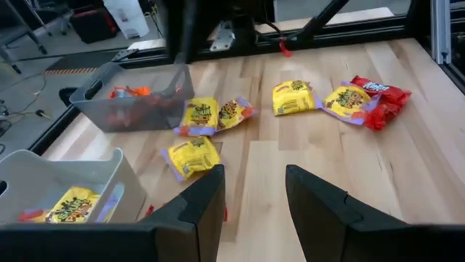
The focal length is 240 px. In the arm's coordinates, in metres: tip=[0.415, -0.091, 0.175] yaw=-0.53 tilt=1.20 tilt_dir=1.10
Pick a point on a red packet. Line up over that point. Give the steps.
Red packet: pixel (394, 95)
Spot straight below the gripper: below the picture
Offset right in the picture ≈ 0.213 m
Offset up in the picture ≈ 0.230 m
Picture right, in the arm's axes = (cos(yaw), sin(yaw)) = (cos(-0.53), sin(-0.53)) = (0.863, -0.506)
Picture up, in the arm's axes = (-sin(yaw), cos(yaw)) = (0.506, 0.863)
Move = offset right × picture right + offset up × picture up = 0.213 × (0.863, -0.506) + 0.230 × (0.506, 0.863) = (0.300, 0.091) m
Target = tip + move = (0.415, -0.091) + (0.300, 0.091) = (0.715, 0.000) m
Distance to move = √(0.300² + 0.091²) = 0.313 m
Already lined up (within 0.02 m)? 0.313 ≥ 0.02, so no
